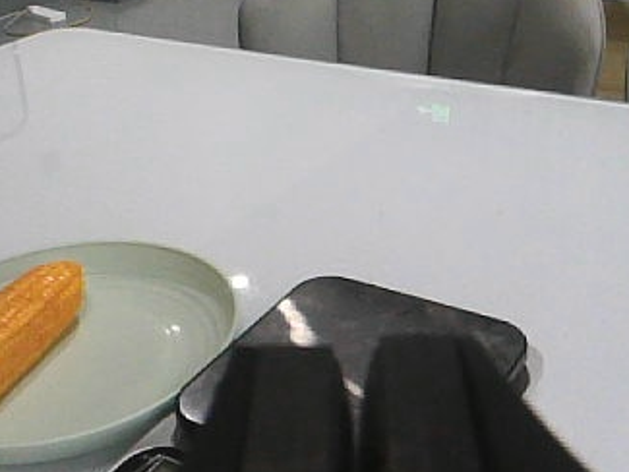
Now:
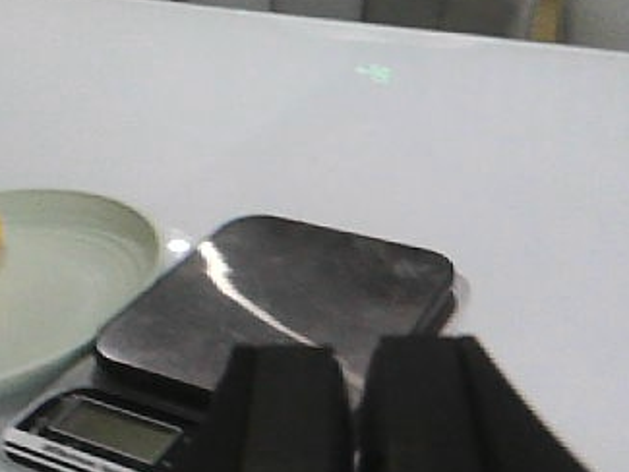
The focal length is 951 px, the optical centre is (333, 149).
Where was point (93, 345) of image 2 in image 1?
[175, 404]
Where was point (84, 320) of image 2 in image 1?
[165, 377]
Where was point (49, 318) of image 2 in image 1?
[130, 372]
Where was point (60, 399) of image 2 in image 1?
[143, 457]
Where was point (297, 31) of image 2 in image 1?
[364, 83]
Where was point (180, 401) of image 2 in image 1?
hidden
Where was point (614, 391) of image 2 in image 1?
out of view
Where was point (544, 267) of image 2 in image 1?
[614, 336]
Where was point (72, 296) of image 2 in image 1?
[151, 351]
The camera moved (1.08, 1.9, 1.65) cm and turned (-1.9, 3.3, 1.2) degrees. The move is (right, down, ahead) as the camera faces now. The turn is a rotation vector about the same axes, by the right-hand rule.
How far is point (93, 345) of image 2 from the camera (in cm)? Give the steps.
Match in image 1: (175, 404)
Lens distortion: small
Corrected for the turn = (175, 404) rotated by (1.9, -3.3, -1.2) degrees = (125, 377)
Shift in x = 125 - 93 = 32 px
Pixels from centre = 125 - 333 = -208 px
Depth = (focal length * move right - pixels from centre * move ahead) / shift = (951 * 1.08 - (-208) * 1.65) / 32 = (1027.08 - (-343.2)) / 32 = 1370.28 / 32 = 42.8 cm
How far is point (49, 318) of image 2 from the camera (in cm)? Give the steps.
Match in image 1: (130, 372)
Lens distortion: small
Corrected for the turn = (130, 372) rotated by (1.9, -3.3, -1.2) degrees = (78, 347)
Shift in x = 78 - 49 = 29 px
Pixels from centre = 78 - 333 = -255 px
Depth = (focal length * move right - pixels from centre * move ahead) / shift = (951 * 1.08 - (-255) * 1.65) / 29 = (1027.08 - (-420.75)) / 29 = 1447.83 / 29 = 49.9 cm
